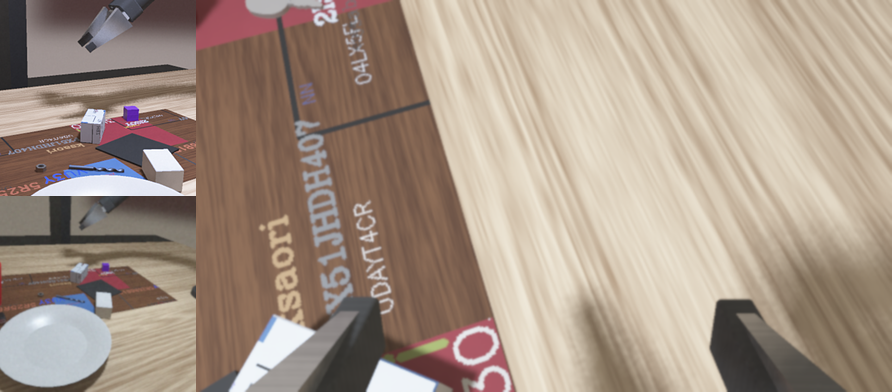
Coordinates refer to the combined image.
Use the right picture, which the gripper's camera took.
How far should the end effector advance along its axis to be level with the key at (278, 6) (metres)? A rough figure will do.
roughly 0.26 m

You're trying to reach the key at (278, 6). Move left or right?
left

